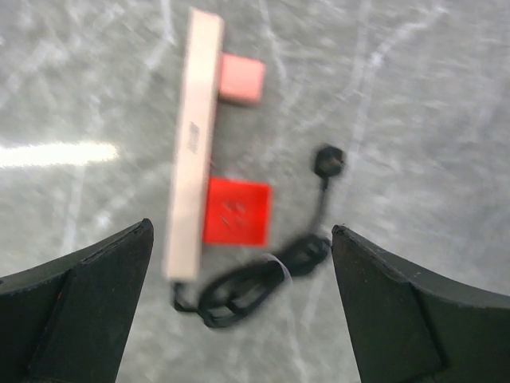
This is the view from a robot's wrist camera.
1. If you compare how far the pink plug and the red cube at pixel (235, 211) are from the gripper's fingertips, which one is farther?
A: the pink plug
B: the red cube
A: the pink plug
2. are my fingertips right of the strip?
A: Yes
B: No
A: Yes
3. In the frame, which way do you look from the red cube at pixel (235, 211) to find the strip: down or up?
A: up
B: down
A: up
